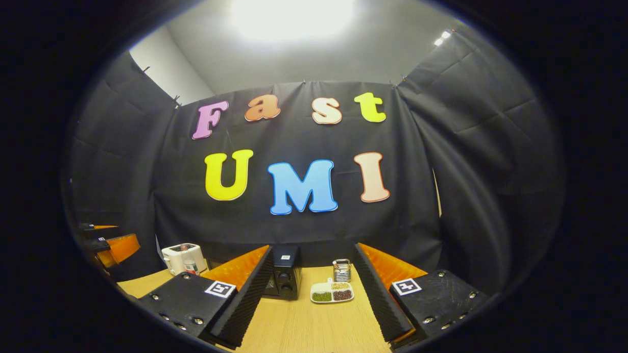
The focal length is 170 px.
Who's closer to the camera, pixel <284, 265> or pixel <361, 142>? The nearer one is pixel <284, 265>.
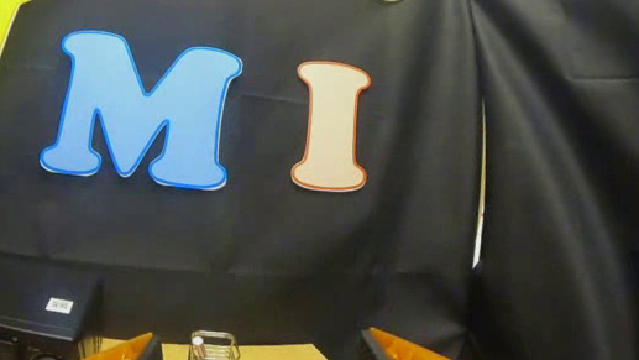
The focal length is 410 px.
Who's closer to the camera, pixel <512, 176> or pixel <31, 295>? The nearer one is pixel <31, 295>.
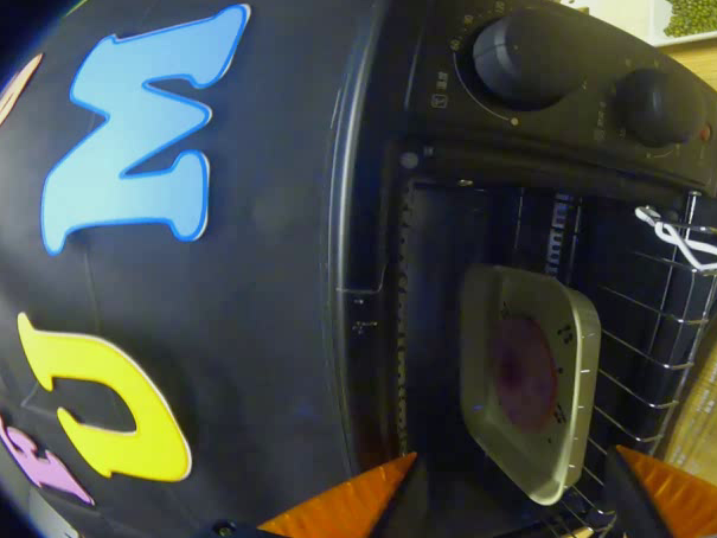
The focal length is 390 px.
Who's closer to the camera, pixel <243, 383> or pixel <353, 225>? The nearer one is pixel <353, 225>.
